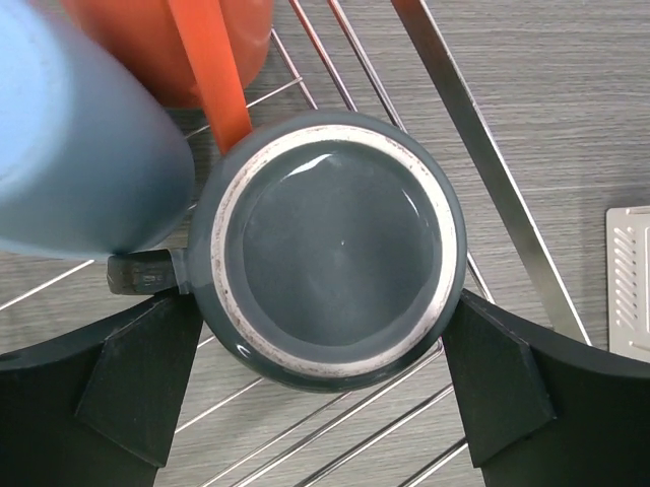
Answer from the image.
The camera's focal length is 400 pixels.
The mug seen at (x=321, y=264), when compared with the light blue cup in the photo, sits on the right.
In this shot, the vertical image direction of the light blue cup with respect to the mug is up.
